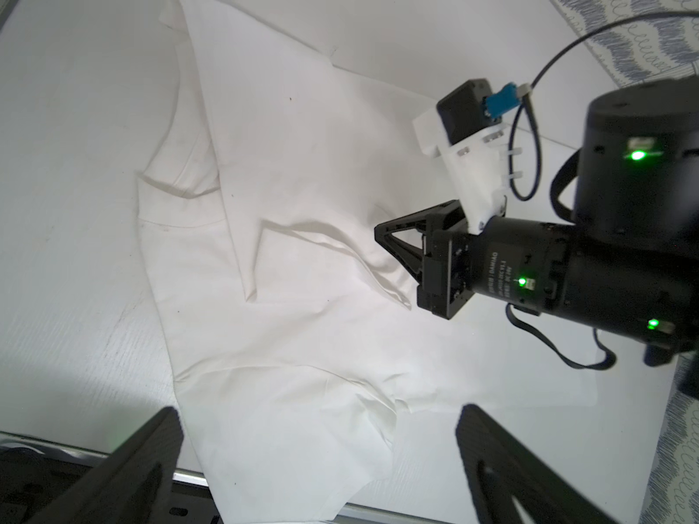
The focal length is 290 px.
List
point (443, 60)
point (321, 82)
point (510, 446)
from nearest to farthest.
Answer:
point (510, 446), point (321, 82), point (443, 60)

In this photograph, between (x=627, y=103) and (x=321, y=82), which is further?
(x=321, y=82)

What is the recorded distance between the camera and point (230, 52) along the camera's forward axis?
26.5 centimetres

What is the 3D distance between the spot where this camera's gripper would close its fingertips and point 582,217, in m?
0.166

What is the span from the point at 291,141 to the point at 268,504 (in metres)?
0.350

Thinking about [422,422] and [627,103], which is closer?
[627,103]

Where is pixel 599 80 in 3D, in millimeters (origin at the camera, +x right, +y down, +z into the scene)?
(399, -275, 512)

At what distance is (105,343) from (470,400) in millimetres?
425

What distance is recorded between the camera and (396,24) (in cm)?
34.3

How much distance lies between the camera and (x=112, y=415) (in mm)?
235

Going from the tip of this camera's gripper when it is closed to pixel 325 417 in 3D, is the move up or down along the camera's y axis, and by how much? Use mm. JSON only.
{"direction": "down", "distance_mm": 110}

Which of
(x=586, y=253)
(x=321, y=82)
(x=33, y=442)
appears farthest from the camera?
(x=321, y=82)

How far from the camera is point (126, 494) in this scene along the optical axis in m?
0.066

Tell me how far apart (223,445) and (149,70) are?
33.0cm

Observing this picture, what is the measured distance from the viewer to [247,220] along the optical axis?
0.278 meters

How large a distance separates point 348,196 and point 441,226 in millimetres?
131

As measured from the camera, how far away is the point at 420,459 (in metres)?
0.384

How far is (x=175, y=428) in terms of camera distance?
0.293 feet

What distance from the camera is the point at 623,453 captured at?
1.924 ft

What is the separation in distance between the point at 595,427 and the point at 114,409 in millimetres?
700

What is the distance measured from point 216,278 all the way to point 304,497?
24.0 cm

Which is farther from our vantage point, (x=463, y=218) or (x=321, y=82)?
(x=321, y=82)

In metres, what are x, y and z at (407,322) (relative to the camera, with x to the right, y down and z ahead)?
(0.068, 0.068, 0.367)

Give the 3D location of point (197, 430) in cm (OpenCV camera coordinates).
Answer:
(-14.4, 14.8, 26.6)

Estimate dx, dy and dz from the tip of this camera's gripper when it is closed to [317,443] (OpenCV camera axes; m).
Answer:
(-0.026, 0.136, 0.225)

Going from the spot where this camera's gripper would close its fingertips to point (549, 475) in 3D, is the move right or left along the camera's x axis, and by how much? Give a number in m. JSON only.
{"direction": "right", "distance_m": 0.054}

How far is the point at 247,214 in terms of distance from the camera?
0.914ft
